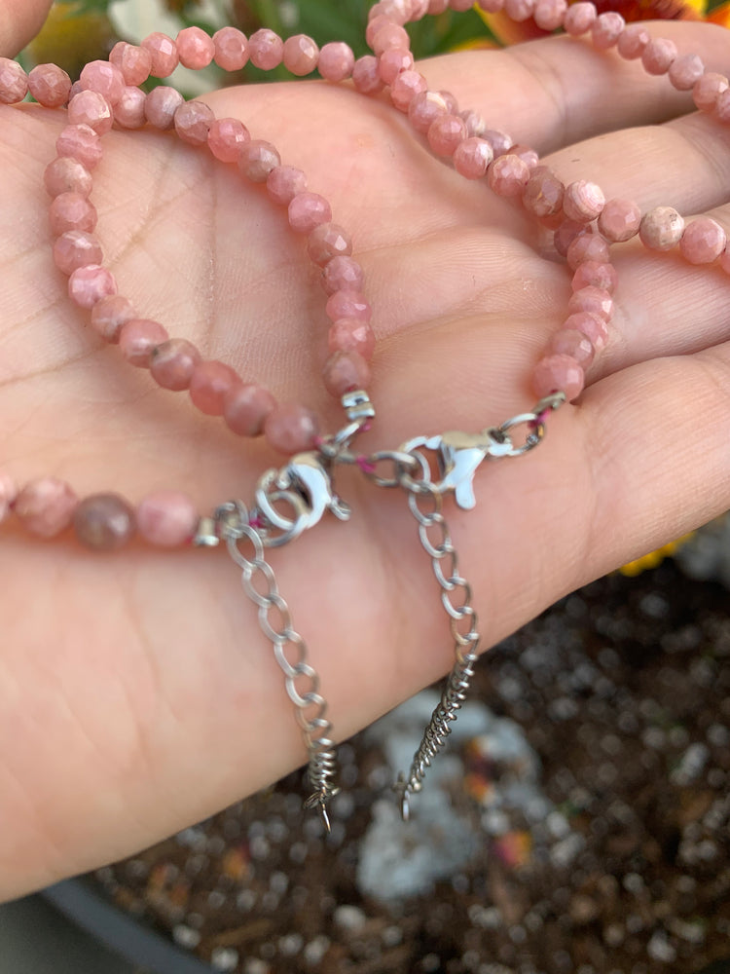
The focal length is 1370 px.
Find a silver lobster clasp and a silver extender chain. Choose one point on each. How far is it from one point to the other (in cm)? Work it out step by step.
Silver lobster clasp: at (460, 459), depth ≈ 13.6 cm
Silver extender chain: at (457, 626), depth ≈ 14.1 cm
Gap across the image ≈ 1.7 cm
Depth gap = 14.1 − 13.6 = 0.5 cm
Total distance = √(gap across the image² + depth gap²) = √(1.7² + 0.5²) = 1.8 cm
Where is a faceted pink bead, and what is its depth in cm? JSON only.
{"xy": [46, 506], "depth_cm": 13.8}
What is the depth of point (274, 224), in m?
0.174
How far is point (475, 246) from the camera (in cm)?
16.8
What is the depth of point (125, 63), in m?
0.180
